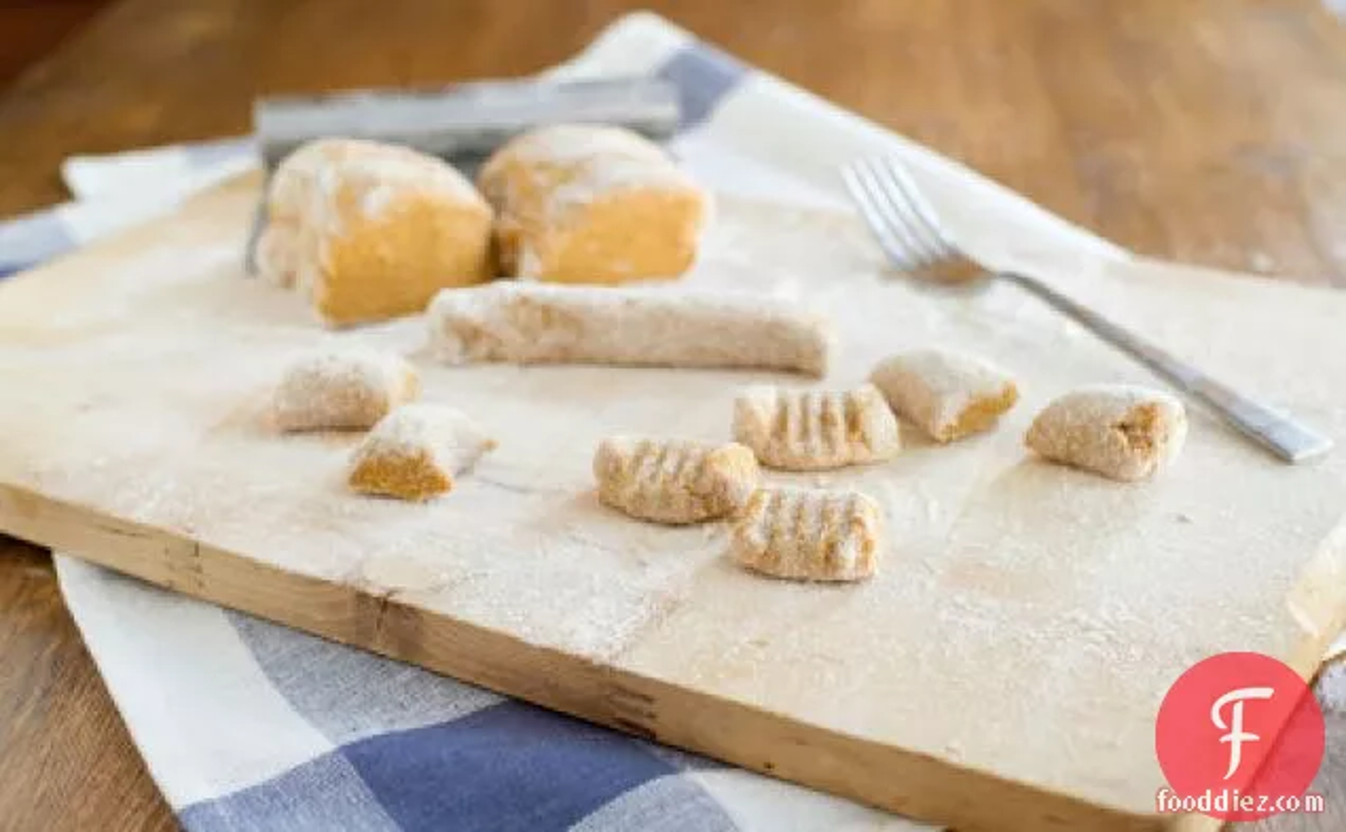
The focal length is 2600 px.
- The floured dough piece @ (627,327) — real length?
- About 11.0cm.
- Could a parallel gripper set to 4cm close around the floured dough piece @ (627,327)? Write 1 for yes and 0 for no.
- 1
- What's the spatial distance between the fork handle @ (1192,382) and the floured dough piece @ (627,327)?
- About 15.4cm.
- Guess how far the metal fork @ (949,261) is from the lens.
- About 77.4cm.
